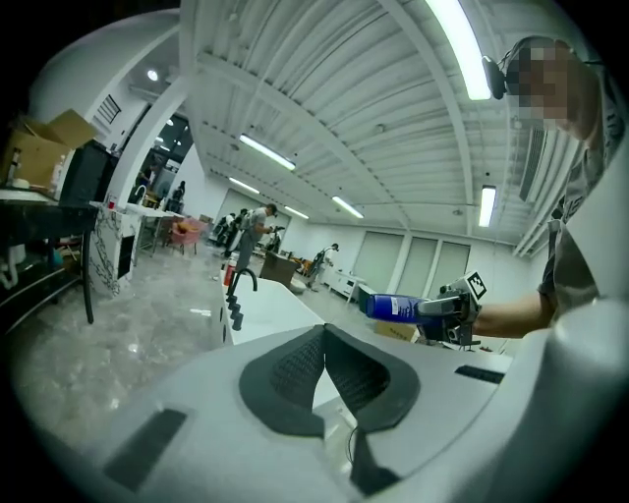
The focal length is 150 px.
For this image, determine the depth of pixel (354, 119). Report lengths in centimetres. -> 157.1 cm
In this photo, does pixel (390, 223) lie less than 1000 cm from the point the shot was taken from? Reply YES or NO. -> YES
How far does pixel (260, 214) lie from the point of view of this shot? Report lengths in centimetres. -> 236.9 cm
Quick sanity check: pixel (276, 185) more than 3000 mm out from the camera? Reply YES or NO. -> YES
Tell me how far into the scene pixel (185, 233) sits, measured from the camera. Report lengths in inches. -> 109.6 in
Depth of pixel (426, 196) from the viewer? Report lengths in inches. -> 101.7 in
